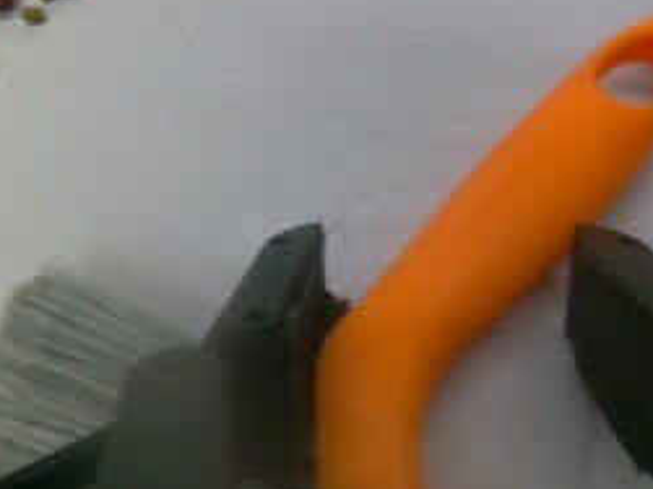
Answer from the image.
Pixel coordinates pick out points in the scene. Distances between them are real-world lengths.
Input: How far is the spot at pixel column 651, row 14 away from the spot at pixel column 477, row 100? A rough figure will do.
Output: 5 cm
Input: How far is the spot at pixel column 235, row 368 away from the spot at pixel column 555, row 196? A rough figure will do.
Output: 7 cm
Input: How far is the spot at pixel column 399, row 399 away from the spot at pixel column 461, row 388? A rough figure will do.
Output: 3 cm
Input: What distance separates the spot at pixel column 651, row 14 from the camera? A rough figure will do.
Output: 14 cm
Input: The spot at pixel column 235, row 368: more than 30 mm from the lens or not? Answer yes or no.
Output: yes
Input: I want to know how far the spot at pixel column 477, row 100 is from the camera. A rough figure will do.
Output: 13 cm
